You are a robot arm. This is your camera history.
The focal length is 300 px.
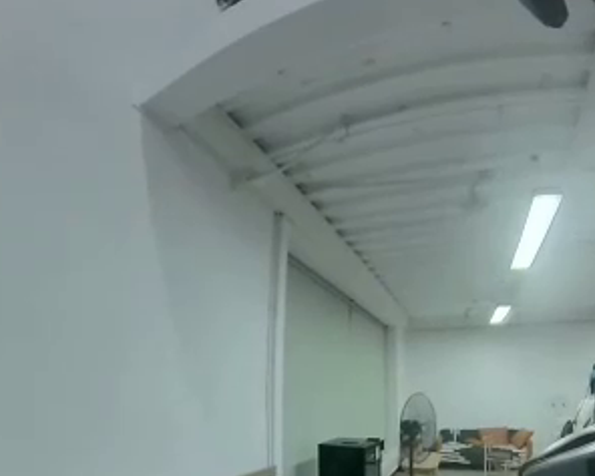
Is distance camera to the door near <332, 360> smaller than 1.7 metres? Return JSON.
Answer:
{"answer": false}
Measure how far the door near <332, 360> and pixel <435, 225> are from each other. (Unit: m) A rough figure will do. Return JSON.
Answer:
{"answer_m": 1.7}
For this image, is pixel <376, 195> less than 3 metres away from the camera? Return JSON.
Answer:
{"answer": true}
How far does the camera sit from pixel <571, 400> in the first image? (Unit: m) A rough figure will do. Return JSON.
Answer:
{"answer_m": 3.5}
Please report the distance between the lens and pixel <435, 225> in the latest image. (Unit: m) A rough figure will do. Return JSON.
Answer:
{"answer_m": 2.6}
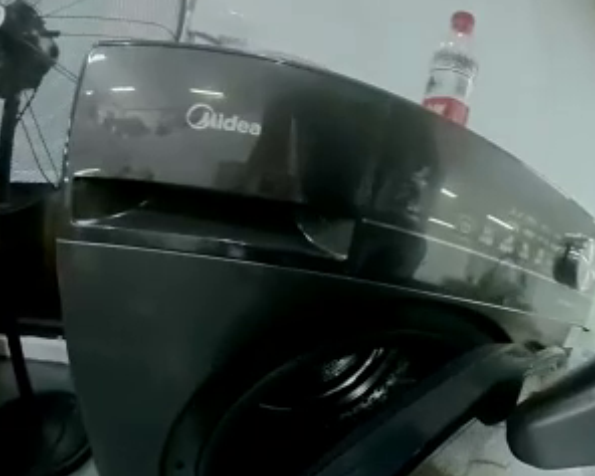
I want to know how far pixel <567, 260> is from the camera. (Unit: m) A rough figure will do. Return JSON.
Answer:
{"answer_m": 0.3}
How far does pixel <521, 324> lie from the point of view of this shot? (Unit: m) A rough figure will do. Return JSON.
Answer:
{"answer_m": 0.3}
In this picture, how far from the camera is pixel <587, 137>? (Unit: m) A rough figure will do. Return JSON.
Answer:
{"answer_m": 1.2}
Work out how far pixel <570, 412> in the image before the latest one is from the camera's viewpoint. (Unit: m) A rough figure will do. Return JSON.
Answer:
{"answer_m": 3.4}
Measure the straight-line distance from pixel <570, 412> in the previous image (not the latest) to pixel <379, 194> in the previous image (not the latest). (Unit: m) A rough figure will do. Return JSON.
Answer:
{"answer_m": 5.3}
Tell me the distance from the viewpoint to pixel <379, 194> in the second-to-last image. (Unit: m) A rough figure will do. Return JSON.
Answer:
{"answer_m": 2.3}
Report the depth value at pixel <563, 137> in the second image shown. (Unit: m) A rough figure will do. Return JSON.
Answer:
{"answer_m": 1.1}
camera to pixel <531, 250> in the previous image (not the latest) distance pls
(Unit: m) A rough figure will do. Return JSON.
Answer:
{"answer_m": 2.0}
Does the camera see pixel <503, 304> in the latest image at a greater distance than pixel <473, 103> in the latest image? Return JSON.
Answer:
{"answer": false}
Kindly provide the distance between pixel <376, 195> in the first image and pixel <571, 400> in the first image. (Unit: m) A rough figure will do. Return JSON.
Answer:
{"answer_m": 5.2}
